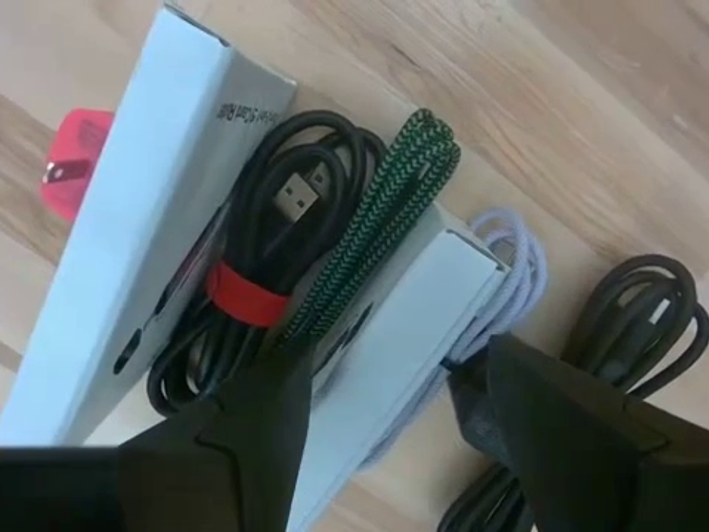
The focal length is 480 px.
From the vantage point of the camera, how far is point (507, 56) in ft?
0.539

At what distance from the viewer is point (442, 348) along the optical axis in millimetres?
100

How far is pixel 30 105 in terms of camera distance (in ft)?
0.576

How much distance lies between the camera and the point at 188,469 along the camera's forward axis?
0.151 ft

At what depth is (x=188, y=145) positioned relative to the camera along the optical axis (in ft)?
0.296

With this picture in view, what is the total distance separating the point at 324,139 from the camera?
0.165 m

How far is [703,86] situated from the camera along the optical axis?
0.536 feet

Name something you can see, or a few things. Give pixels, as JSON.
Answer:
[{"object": "white cable", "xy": [520, 274]}, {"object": "green-black braided cable", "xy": [370, 222]}, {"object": "red tie", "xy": [247, 299]}]

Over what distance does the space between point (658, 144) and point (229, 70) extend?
154mm

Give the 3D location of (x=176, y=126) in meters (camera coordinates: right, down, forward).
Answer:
(-0.033, -0.026, 0.089)

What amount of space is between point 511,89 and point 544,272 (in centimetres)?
6.6

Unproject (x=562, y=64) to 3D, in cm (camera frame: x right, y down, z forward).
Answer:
(7.1, -6.9, 16.4)

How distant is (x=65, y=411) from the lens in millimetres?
106

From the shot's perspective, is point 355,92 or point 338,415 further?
point 355,92

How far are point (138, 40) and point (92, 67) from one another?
0.065 feet

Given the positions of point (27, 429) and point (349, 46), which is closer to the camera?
point (27, 429)

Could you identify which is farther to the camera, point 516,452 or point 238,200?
point 238,200

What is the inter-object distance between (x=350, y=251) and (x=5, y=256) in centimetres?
14.1
